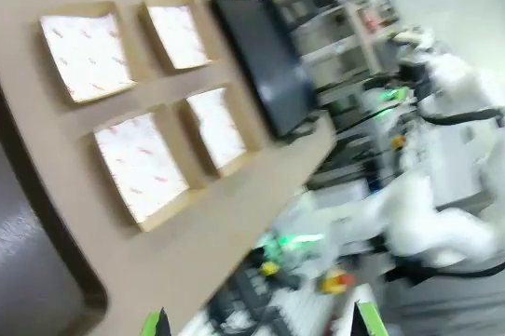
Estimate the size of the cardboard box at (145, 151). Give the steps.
Physical size: about 15.3 cm
Opposite edges: (126, 114), (176, 213)
Size in pixels = sqrt((176 - 126)^2 + (213 - 114)^2) = 111 px
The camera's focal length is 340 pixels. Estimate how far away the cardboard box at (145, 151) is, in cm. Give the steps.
Depth = focal length * physical size / size in pixels = 340 * 15.3 / 111 = 46.9 cm
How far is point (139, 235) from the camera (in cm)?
42.3
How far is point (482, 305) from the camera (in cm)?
307.1
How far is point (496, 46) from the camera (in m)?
3.047
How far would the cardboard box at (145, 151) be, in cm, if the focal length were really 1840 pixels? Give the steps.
Depth = focal length * physical size / size in pixels = 1840 * 15.3 / 111 = 253.6 cm
